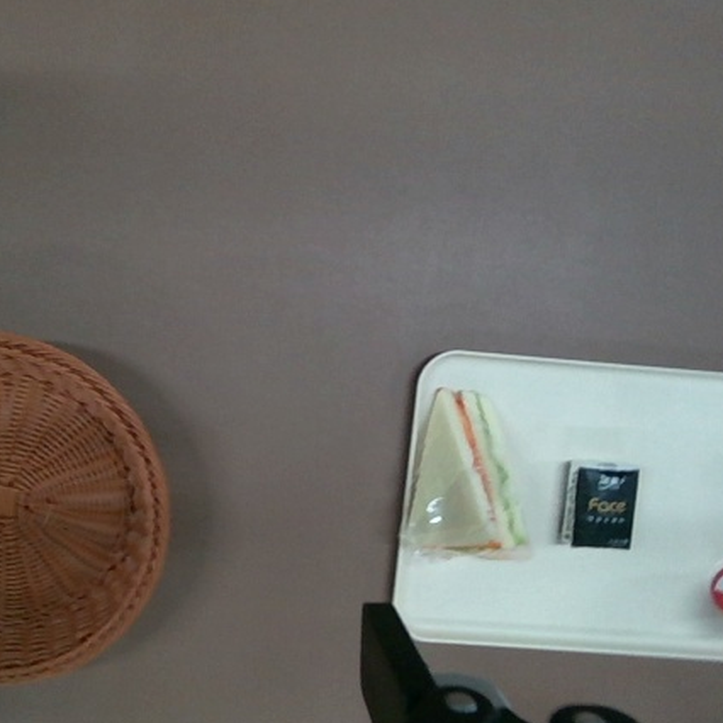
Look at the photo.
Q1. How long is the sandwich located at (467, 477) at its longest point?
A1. 14.6cm.

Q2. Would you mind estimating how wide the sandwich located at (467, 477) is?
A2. 8.6cm.

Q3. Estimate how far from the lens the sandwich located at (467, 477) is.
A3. 59.0cm.

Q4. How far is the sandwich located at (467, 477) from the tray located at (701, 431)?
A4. 21.8cm.

